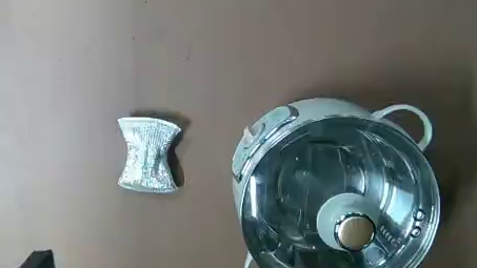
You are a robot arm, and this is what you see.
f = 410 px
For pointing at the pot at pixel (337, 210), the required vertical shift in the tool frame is down.
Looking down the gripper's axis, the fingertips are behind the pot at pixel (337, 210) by 28.4 centimetres.
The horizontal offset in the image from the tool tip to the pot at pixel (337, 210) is 15.7 centimetres right.
